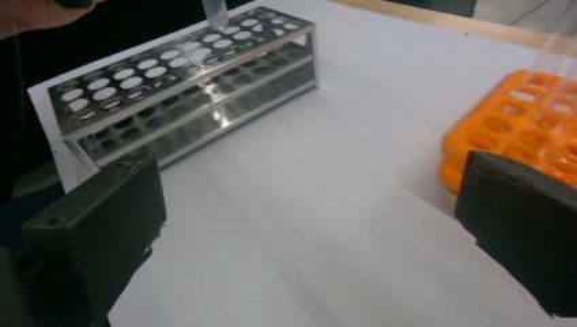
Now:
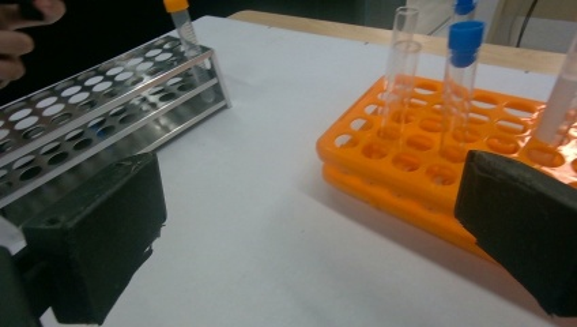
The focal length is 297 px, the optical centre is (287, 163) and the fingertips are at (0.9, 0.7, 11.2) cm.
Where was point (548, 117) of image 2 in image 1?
out of view
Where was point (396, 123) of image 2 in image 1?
[542, 128]
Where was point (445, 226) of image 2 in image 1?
out of view
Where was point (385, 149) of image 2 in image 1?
[533, 155]
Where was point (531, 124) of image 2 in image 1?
out of view
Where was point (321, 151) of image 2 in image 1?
[447, 146]
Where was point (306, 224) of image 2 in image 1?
[415, 224]
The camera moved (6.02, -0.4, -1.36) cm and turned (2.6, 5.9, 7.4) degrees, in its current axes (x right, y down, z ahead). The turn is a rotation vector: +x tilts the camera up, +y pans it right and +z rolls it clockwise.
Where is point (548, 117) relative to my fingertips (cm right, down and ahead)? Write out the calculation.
Match in image 1: out of view, so can't triangulate
Estimated depth ≈ 18.1 cm
Right of the camera = (x - centre x) * depth / focal length = (548 - 287) * 18.1 / 297 = 15.9 cm
Down from the camera = (y - centre y) * depth / focal length = (117 - 163) * 18.1 / 297 = -2.8 cm
Offset = (right, down, depth) - fingertips = (15.9, -2.8, 18.1) - (0.9, 0.7, 11.2) = (15.0, -3.5, 6.9) cm
If I closed now, would that point be between the fingertips? no
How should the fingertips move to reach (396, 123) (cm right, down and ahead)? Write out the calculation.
Match in image 1: (542, 128)
Lens distortion: small
Without the rotation = (542, 128) rotated by (-2.6, -5.9, -7.4) degrees = (487, 116)
Disparity in x = 487 - 396 = 91 px
Pixels from centre = 487 - 287 = 200 px
Depth = (focal length * move right - pixels from centre * move ahead) / disparity = (297 * 6.02 - 200 * (-1.36)) / 91 = (1787.94 - (-272)) / 91 = 2059.94 / 91 = 22.6 cm
Right of the camera = (x - centre x) * depth / focal length = (396 - 287) * 22.6 / 297 = 8.3 cm
Down from the camera = (y - centre y) * depth / focal length = (123 - 163) * 22.6 / 297 = -3.0 cm
Offset = (right, down, depth) - fingertips = (8.3, -3.0, 22.6) - (0.9, 0.7, 11.2) = (7.4, -3.7, 11.4) cm
If I closed now, would that point be between the fingertips? no
